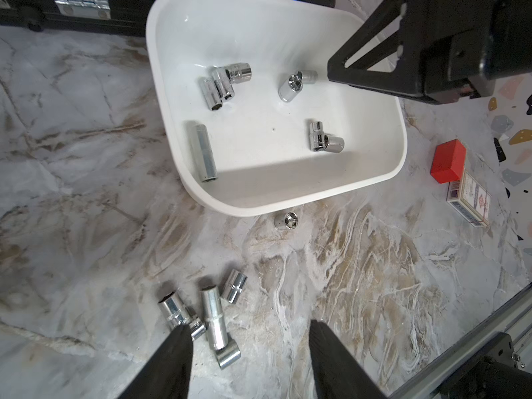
Are the gripper and the lone socket located at <286, 220> aligned to within 30 mm? no
With 200 mm more along my pointing direction, would I still be short of the lone socket located at <286, 220>? no
